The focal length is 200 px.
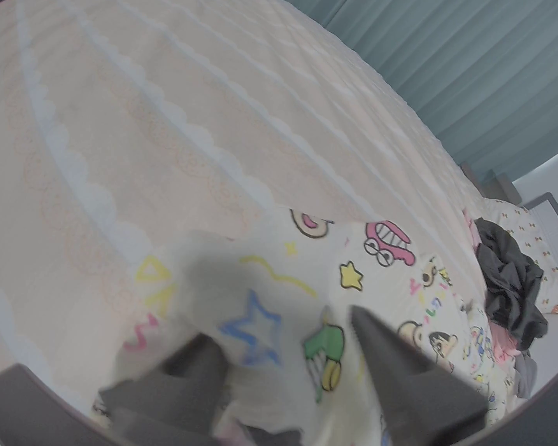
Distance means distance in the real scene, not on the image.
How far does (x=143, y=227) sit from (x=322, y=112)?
0.230m

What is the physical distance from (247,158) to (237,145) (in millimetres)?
13

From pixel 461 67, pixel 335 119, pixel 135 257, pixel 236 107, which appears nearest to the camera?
pixel 135 257

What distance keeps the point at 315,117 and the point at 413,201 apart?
183mm

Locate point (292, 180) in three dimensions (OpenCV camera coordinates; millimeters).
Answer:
(10, -32, 150)

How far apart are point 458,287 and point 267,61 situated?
16.89 inches

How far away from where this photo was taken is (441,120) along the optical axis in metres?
0.912

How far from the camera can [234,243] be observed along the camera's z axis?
0.112 meters

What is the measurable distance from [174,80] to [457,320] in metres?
0.350

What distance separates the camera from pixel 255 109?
165 mm

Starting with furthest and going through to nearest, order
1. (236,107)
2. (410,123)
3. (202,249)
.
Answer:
(410,123)
(236,107)
(202,249)

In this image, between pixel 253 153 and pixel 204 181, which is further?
pixel 253 153

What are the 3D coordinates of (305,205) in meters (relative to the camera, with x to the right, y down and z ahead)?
(0.019, -0.013, 0.145)

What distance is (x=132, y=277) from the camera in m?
0.079

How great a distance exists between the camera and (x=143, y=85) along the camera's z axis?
11.6 cm

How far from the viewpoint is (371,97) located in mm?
386

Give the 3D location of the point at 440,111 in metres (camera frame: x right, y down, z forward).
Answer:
(0.974, -0.664, 0.881)

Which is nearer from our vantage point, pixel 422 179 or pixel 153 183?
pixel 153 183

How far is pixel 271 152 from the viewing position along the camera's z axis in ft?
0.497

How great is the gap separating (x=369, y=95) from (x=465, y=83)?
1.021 metres

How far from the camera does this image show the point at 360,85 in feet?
1.278

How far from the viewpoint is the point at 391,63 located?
0.833m

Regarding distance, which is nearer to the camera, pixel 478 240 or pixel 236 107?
pixel 236 107
